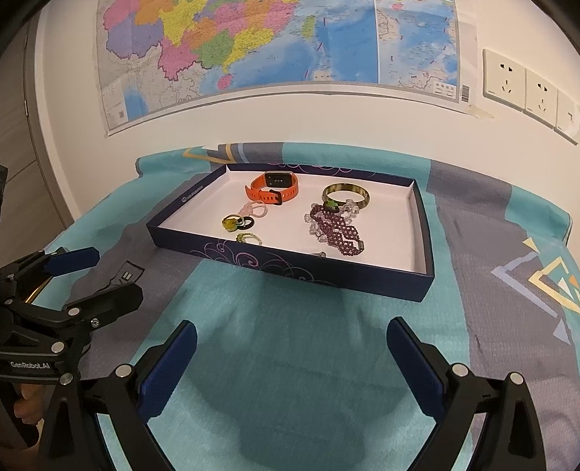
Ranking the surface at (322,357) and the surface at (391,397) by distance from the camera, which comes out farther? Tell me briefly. the surface at (322,357)
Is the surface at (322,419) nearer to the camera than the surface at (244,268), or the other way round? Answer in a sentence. I'd say the surface at (322,419).
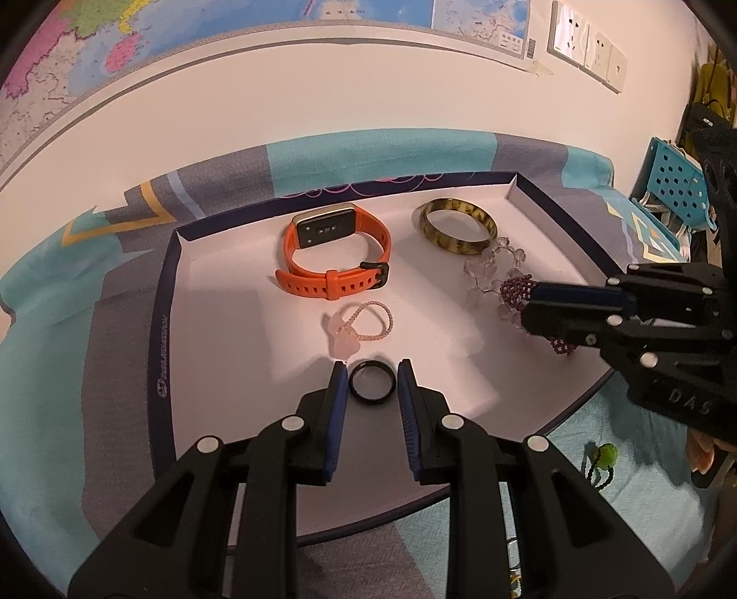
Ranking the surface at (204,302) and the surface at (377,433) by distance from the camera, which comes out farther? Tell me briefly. the surface at (204,302)
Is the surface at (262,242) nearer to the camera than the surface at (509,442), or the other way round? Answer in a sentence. I'd say the surface at (509,442).
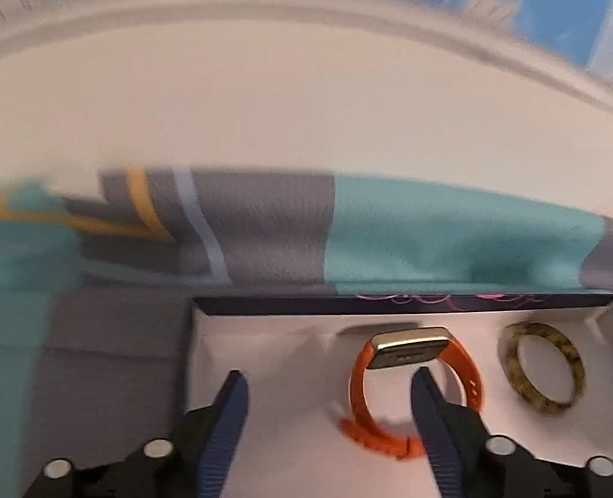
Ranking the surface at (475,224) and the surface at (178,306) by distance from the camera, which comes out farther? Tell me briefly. the surface at (475,224)
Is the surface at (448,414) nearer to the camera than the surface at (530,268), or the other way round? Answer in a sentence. I'd say the surface at (448,414).
